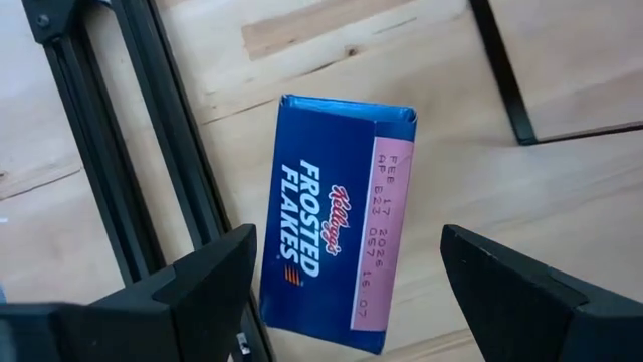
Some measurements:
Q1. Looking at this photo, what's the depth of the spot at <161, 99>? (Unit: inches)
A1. 8.4 in

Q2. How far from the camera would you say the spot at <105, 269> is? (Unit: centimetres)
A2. 23.0 cm

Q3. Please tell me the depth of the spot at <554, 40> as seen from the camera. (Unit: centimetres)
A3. 19.8 cm

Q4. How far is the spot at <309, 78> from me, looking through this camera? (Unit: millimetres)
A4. 215 mm

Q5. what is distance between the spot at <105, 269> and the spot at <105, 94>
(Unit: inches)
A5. 4.9 in

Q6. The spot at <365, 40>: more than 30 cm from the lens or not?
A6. no

